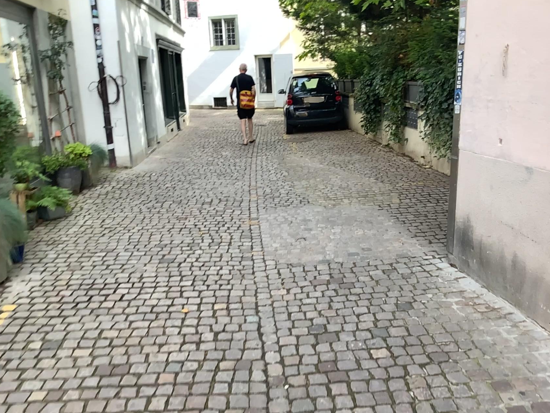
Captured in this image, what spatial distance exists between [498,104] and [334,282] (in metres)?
1.61

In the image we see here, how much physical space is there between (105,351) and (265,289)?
1.20 m

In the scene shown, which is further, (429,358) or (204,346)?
(204,346)

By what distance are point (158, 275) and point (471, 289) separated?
2.28 metres

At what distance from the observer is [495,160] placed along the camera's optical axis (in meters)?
3.22

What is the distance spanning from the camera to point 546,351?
266cm

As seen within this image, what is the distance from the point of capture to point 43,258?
4.38 m

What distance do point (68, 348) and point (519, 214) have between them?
2690 millimetres

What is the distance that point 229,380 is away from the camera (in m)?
2.60

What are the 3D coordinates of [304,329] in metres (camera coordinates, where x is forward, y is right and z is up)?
(3.10, 0.18, -0.73)

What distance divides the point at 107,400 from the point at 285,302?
4.46ft

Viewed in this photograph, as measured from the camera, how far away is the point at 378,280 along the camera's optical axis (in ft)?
12.2

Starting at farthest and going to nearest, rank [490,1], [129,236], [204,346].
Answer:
[129,236], [490,1], [204,346]

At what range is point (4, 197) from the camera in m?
3.83

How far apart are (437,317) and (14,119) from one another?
3325mm

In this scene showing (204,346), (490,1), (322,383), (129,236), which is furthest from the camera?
(129,236)

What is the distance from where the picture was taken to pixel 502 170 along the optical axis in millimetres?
3151

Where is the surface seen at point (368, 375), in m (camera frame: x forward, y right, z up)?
(2.58, 0.47, -0.84)

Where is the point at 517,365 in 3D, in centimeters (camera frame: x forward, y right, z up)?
(256, 120, -79)

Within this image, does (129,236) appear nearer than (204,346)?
No

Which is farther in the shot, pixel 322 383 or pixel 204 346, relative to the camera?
pixel 204 346

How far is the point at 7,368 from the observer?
272 cm

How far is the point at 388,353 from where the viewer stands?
9.07 feet
